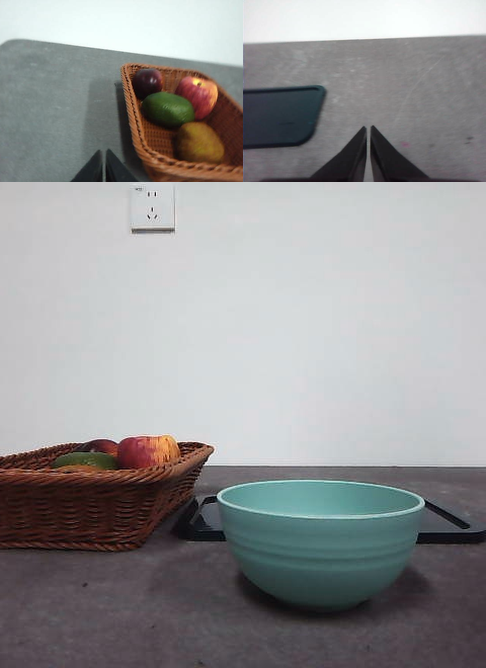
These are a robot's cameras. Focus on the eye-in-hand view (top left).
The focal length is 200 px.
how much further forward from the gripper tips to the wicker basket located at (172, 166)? About 6.4 cm.
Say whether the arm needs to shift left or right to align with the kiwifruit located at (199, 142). Right.
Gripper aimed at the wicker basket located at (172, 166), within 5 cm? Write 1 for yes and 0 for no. 0
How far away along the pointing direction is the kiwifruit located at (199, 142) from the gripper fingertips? About 12.0 cm.
